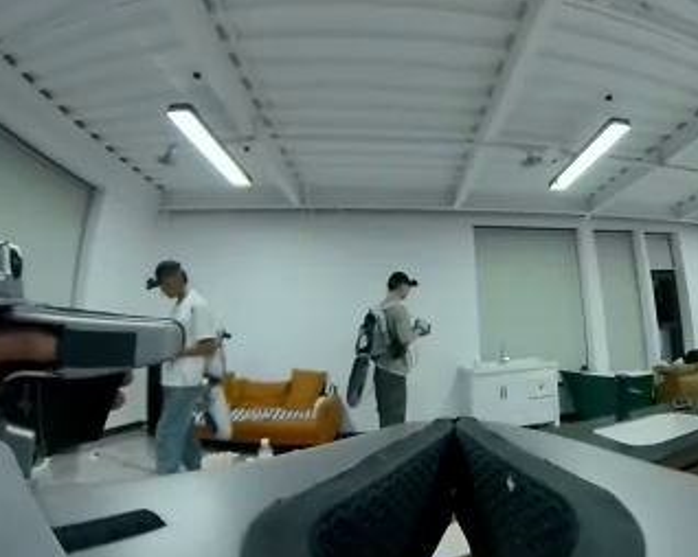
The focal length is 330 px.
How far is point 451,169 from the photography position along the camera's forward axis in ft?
10.585

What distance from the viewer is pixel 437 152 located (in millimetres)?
2936

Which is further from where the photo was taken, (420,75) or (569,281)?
(569,281)

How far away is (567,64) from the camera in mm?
1580

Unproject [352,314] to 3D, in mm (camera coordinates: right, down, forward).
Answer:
(29, 406, 3794)

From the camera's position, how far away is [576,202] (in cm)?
345.0

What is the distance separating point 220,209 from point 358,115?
96.16 inches

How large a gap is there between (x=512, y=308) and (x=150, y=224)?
453.8 centimetres

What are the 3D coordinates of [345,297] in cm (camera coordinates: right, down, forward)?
(-4.2, 21.2, 384.4)

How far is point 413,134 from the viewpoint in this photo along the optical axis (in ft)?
8.815

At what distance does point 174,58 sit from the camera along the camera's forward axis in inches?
79.27

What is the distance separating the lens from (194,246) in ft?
13.762

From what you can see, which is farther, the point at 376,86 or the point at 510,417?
the point at 510,417

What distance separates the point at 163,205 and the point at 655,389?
6.489 meters

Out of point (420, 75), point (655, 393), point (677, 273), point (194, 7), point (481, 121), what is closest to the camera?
point (194, 7)

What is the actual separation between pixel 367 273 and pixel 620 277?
339.4cm

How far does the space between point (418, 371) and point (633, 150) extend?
3.258 metres

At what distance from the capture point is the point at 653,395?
2666 mm

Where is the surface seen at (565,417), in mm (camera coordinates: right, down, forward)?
(2369, 1677, 3122)

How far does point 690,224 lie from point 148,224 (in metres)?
7.536

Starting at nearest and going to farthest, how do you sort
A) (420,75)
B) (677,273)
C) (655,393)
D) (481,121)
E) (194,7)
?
(194,7)
(420,75)
(481,121)
(655,393)
(677,273)

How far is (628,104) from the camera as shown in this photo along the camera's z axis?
5.706 ft

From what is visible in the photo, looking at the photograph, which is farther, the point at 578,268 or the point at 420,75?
the point at 578,268
